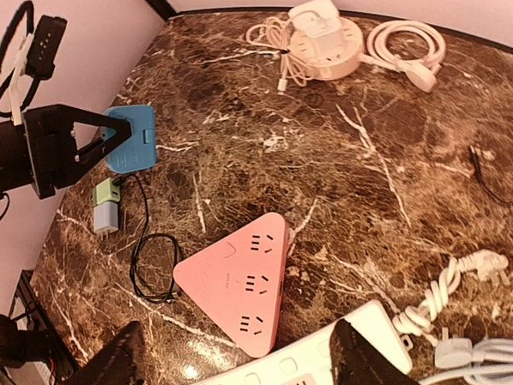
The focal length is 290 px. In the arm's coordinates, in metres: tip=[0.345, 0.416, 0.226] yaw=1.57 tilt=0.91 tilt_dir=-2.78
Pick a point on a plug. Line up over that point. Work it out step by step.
Plug: at (455, 351)
Going straight down, the gripper lands at: (324, 311)
Error right in the picture ≈ 0.123 m
Error up in the picture ≈ -0.048 m
Picture right, in the arm's axes = (cos(yaw), sin(yaw)) = (cos(1.57), sin(1.57)) = (0.001, 1.000)
Picture up, in the arm's axes = (-sin(yaw), cos(yaw)) = (-1.000, 0.001)
Move = error right · picture right + error up · picture up = 0.123 · (0.001, 1.000) + (-0.048) · (-1.000, 0.001) = (0.048, 0.123) m
Target = tip + move = (0.345, 0.416) + (0.048, 0.123) = (0.393, 0.539) m
Distance to move = √(0.048² + 0.123²) = 0.132 m
Lined up to begin with (within 0.02 m)? 0.132 ≥ 0.02, so no
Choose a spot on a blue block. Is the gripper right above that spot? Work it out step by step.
Blue block: at (135, 155)
Going straight down, the gripper lands at: (324, 311)
Error right in the picture ≈ -0.150 m
Error up in the picture ≈ 0.149 m
Picture right, in the arm's axes = (cos(yaw), sin(yaw)) = (cos(1.57), sin(1.57)) = (0.001, 1.000)
Picture up, in the arm's axes = (-sin(yaw), cos(yaw)) = (-1.000, 0.001)
Move = error right · picture right + error up · picture up = -0.150 · (0.001, 1.000) + 0.149 · (-1.000, 0.001) = (-0.149, -0.150) m
Target = tip + move = (0.345, 0.416) + (-0.149, -0.150) = (0.196, 0.266) m
Distance to move = √((-0.149)² + (-0.150)²) = 0.211 m
Lined up (within 0.02 m)? 0.211 ≥ 0.02, so no
